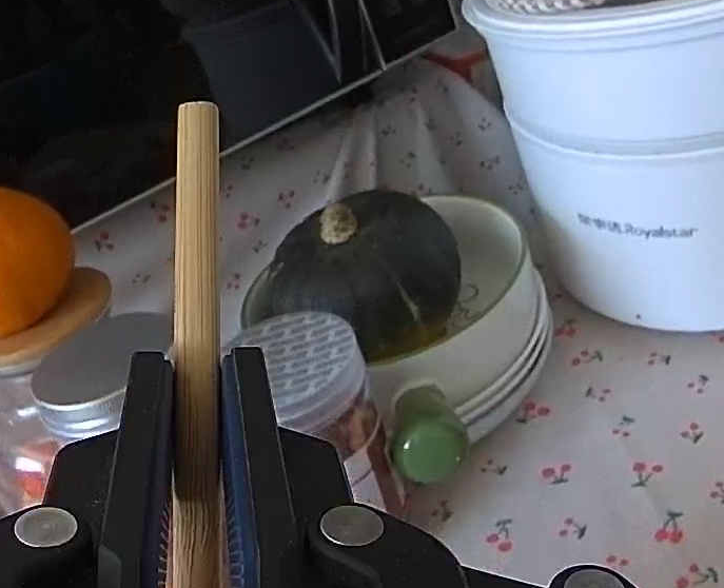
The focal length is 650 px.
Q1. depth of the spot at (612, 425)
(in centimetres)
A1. About 36.9 cm from the camera.

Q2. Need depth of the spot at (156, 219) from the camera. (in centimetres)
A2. Its depth is about 52.1 cm.

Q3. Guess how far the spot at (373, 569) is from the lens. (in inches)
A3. I'd say 3.1 in.

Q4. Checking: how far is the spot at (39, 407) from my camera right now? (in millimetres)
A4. I'd say 257 mm.

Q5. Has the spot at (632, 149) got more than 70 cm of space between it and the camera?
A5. no

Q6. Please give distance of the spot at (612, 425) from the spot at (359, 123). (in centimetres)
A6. That's roughly 32.6 cm.

